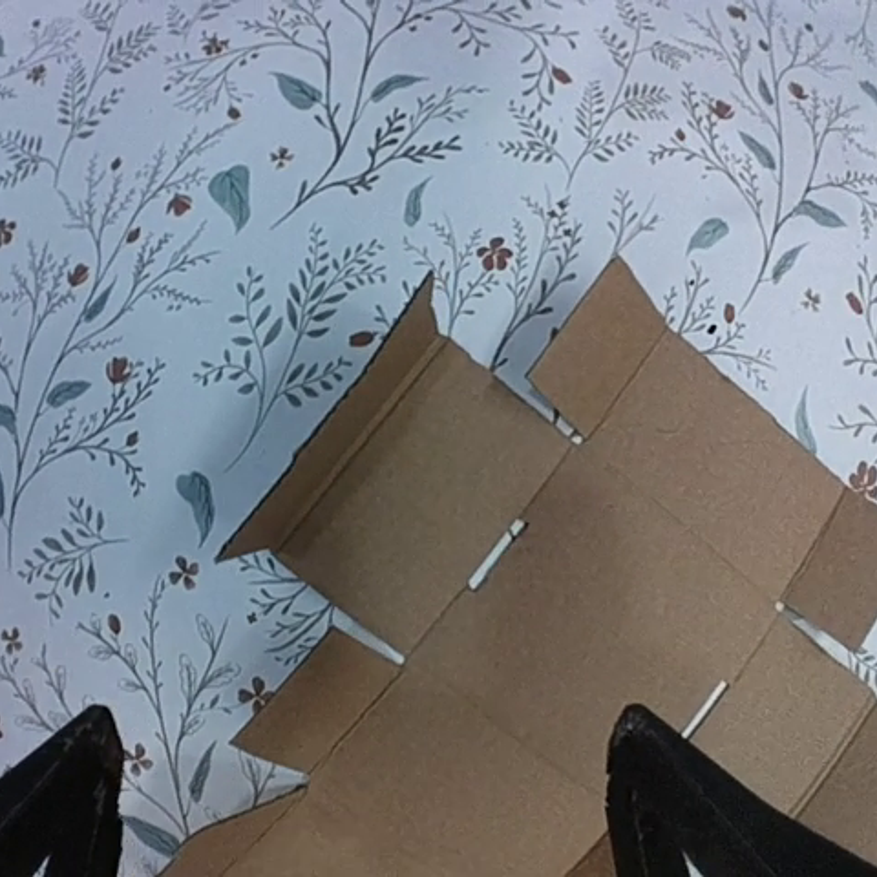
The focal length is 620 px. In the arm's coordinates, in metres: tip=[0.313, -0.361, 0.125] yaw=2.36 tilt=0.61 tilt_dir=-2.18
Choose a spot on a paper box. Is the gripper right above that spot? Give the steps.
Paper box: pixel (687, 519)
Where the gripper would land: (405, 633)
Gap right in the image ≈ 0.106 m
Gap up in the image ≈ 0.038 m
Image right, in the arm's axes = (cos(yaw), sin(yaw)) = (cos(2.36), sin(2.36)) = (-0.710, 0.704)
Image up, in the arm's axes = (-sin(yaw), cos(yaw)) = (-0.704, -0.710)
Move = gap right × image right + gap up × image up = 0.106 × (-0.710, 0.704) + 0.038 × (-0.704, -0.710) = (-0.102, 0.048) m
Goal = tip + move = (0.313, -0.361) + (-0.102, 0.048) = (0.211, -0.313) m
Distance to move = √((-0.102)² + 0.048²) = 0.113 m
Lined up (within 0.02 m)? 0.113 ≥ 0.02, so no
